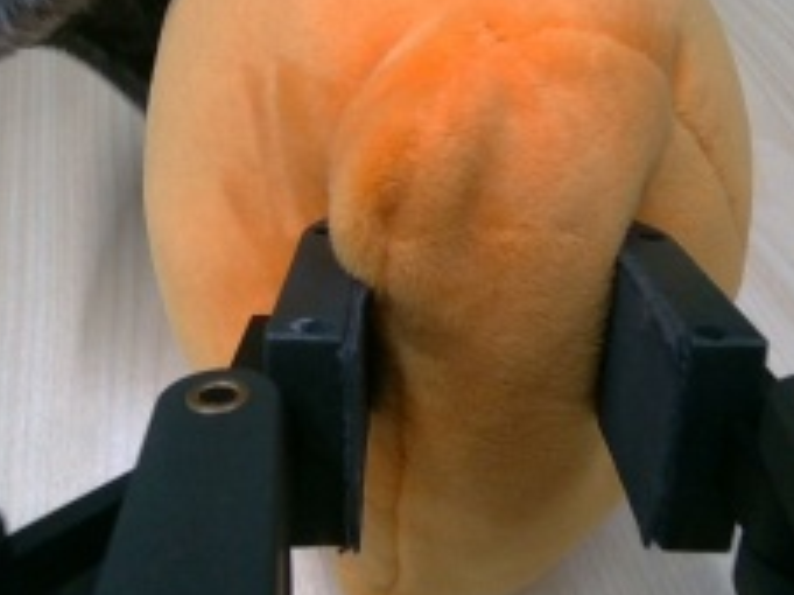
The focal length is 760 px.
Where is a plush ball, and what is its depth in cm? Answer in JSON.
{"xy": [445, 78], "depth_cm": 8.1}
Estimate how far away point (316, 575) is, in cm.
15.4
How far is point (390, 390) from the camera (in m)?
0.089
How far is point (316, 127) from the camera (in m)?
0.092
